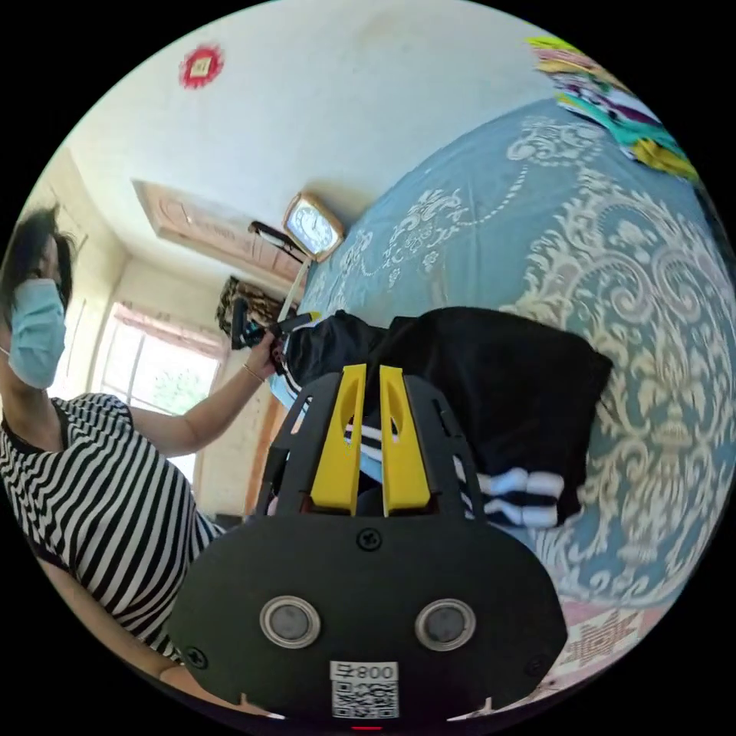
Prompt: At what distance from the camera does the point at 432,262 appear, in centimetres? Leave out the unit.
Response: 40.3

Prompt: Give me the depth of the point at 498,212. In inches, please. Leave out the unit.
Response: 11.0

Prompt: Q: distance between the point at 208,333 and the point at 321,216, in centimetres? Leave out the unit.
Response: 284.0

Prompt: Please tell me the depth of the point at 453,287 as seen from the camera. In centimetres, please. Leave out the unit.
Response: 33.4

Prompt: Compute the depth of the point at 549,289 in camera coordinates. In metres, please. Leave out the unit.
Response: 0.192

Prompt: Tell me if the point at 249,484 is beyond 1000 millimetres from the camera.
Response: Yep.

